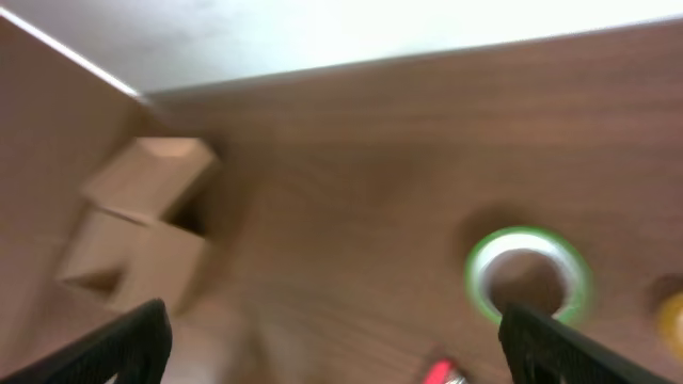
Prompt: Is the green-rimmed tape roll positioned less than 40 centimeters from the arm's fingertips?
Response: yes

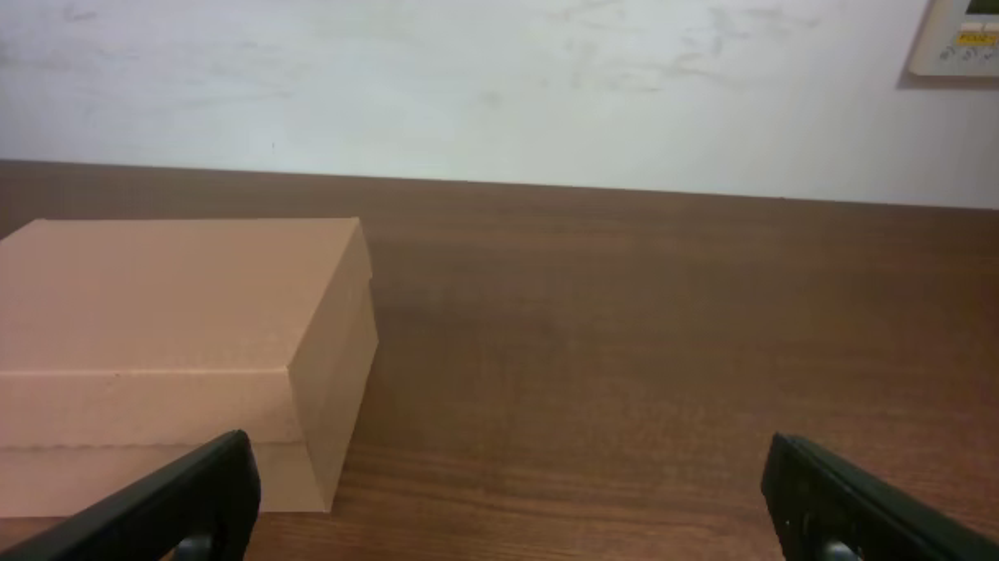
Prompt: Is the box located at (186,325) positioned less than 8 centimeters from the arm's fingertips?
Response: no

